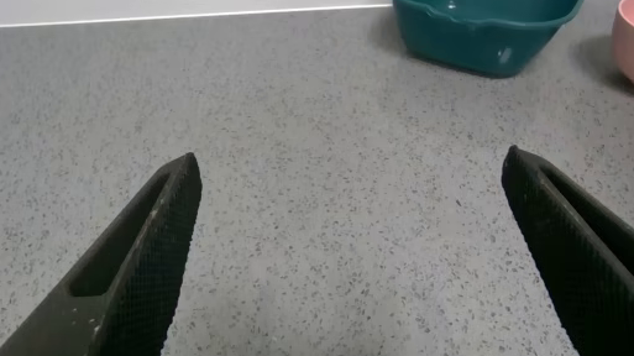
Measured from the camera, the closer of the spot at pixel (501, 32) and the spot at pixel (17, 286) is the spot at pixel (17, 286).
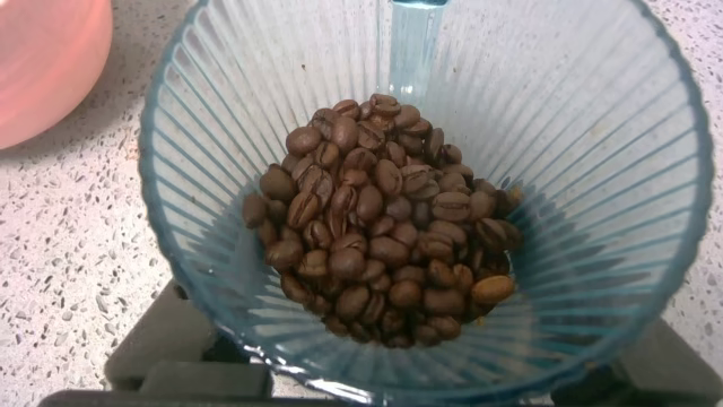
Measured from the camera, the closer of the spot at pixel (40, 211) and the pink bowl at (45, 57) is the pink bowl at (45, 57).
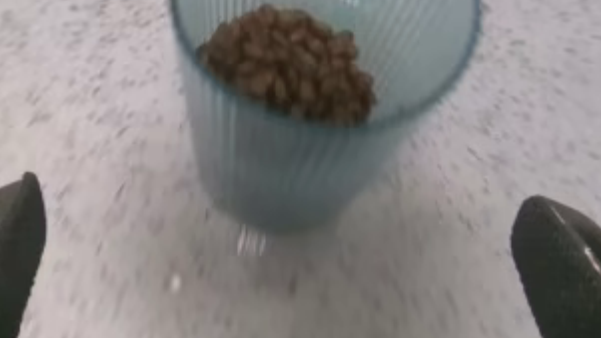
Measured from the camera, the closer of the spot at pixel (412, 275) and the cup at (324, 133) is the cup at (324, 133).
